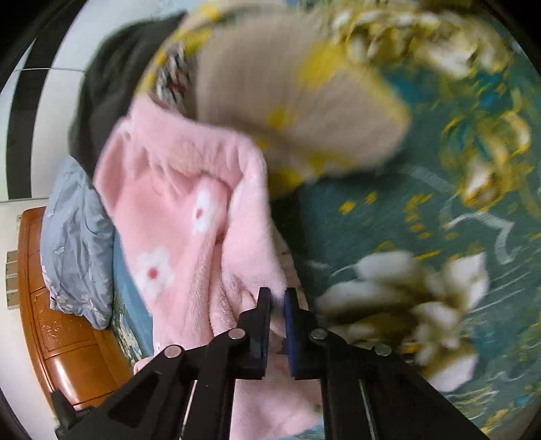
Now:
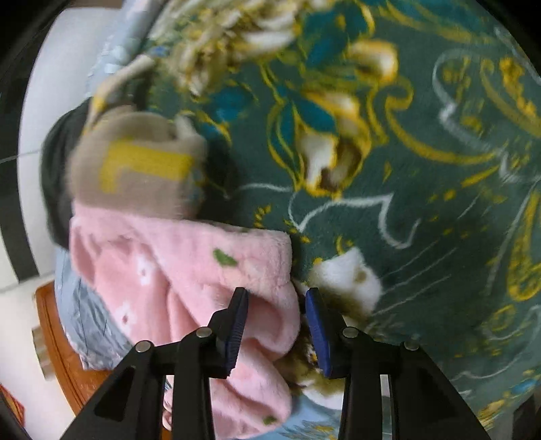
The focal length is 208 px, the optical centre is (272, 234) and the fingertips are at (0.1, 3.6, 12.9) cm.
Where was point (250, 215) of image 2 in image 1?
[406, 195]
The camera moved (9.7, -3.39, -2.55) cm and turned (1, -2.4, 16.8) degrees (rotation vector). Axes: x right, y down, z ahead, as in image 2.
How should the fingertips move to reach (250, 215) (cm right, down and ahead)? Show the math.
Same point in image 1: (406, 195)
Lens distortion: too large to triangulate
Depth ≈ 13.6 cm
Right of the camera = (x − centre x) × depth ÷ focal length = (250 − 272) × 13.6 ÷ 208 = -1.4 cm
Down from the camera = (y − centre y) × depth ÷ focal length = (215 − 234) × 13.6 ÷ 208 = -1.2 cm
Offset = (right, down, depth) − fingertips = (-1.4, -1.2, 13.6) − (0.1, 3.6, 12.9) = (-1.5, -4.8, 0.7) cm
Would closing now pinch that exact spot? no
